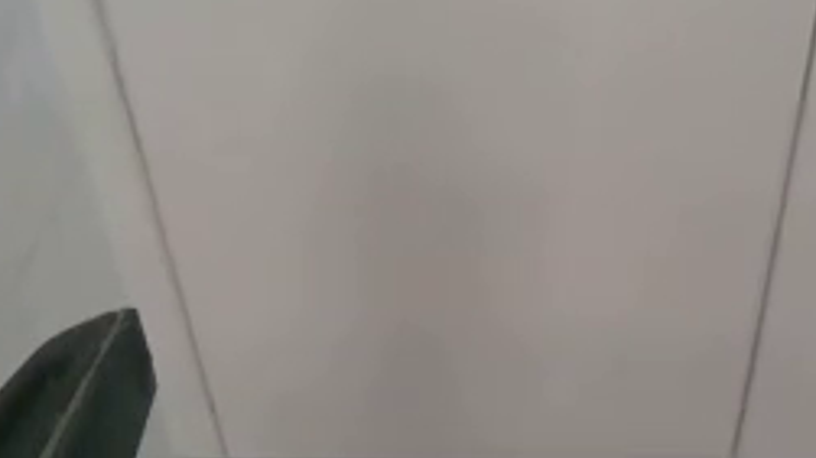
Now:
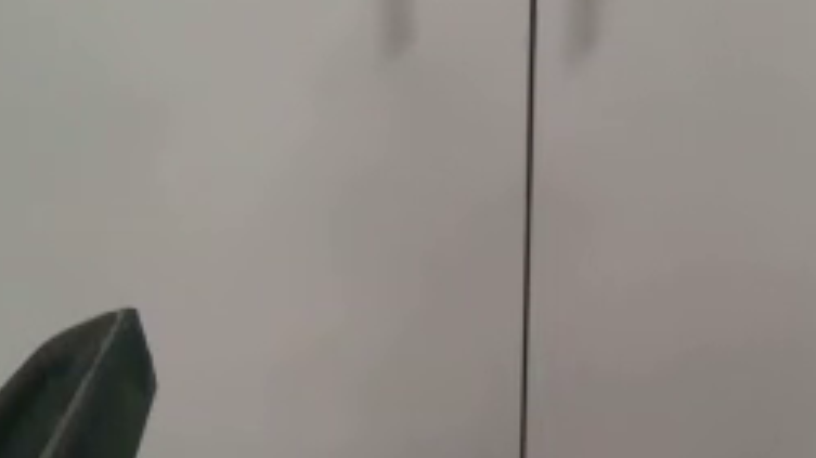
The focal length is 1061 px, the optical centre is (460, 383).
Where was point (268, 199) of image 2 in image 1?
[581, 85]
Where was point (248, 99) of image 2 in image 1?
out of view
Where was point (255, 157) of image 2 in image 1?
[578, 46]
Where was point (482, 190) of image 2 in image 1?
[770, 72]
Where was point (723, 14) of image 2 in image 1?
out of view
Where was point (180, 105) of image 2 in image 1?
out of view
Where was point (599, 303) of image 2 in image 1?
out of view
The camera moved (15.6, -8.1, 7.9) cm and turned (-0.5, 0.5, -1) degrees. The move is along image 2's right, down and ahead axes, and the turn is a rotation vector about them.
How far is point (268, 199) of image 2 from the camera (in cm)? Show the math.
Same point in image 1: (581, 85)
Lens distortion: small
Without the rotation = (581, 85) rotated by (0.5, -0.5, 1) degrees = (577, 77)
Parallax in x = 577 − 268 = 309 px
Pixels from centre = 577 − 460 = 117 px
Depth = (focal length × move right − pixels from centre × move ahead) ÷ parallax = (1061 × 15.6 − 117 × 7.9) ÷ 309 = (16551.6 − 924.3) ÷ 309 = 15627.3 ÷ 309 = 50.6 cm
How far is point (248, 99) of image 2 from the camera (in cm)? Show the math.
Same point in image 1: out of view, so can't triangulate
Depth by eye ≈ 46.5 cm
